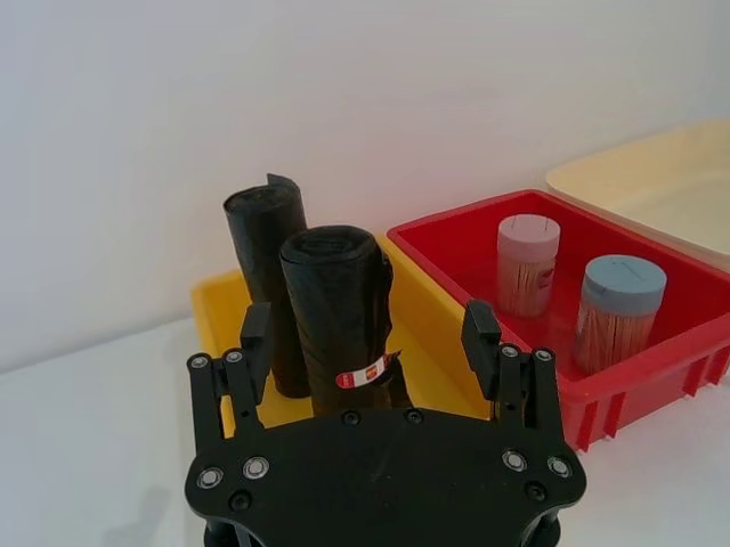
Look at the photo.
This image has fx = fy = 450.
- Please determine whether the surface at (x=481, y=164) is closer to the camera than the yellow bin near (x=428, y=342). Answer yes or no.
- No.
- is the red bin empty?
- No, there are two small containers inside it.
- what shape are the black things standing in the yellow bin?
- Upright cylinders, like rolls
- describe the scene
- A black gripper is in front of a yellow bin holding two black rolls, one with a red and white label. To the right is a red bin with two lidded containers of thin sticks, one lid pinkish and the other grey-blue. Everything sits on a white surface against a pale wall, with part of a cream-colored item at the right edge.
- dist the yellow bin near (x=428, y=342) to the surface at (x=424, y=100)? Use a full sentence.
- The distance of the yellow bin near (x=428, y=342) from the surface at (x=424, y=100) is about 10.0 in.
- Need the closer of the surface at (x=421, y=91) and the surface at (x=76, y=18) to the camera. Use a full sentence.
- Looking at the surface at (x=421, y=91) and the surface at (x=76, y=18), what sits nearer the lens is the surface at (x=76, y=18).
